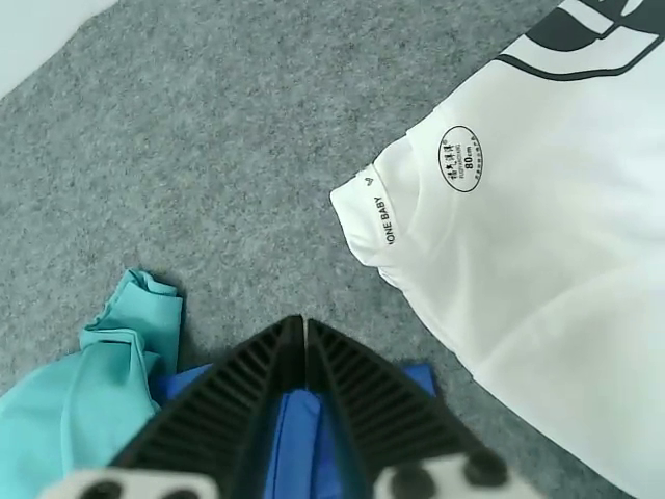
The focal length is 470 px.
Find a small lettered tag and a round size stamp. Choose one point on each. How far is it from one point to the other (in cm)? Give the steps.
Small lettered tag: at (384, 213), depth: about 22.6 cm
Round size stamp: at (459, 158), depth: about 22.7 cm
Difference across the image: about 4.5 cm
Depth difference = 22.7 - 22.6 = 0.1 cm
Straight-line distance = sqrt(difference across the image^2 + depth difference^2) = sqrt(4.5^2 + 0.1^2) = 4.5 cm
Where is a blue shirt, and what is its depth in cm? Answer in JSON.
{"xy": [296, 426], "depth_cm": 23.0}
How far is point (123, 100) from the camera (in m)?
0.352
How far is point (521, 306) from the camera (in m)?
0.215
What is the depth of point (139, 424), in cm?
23.7
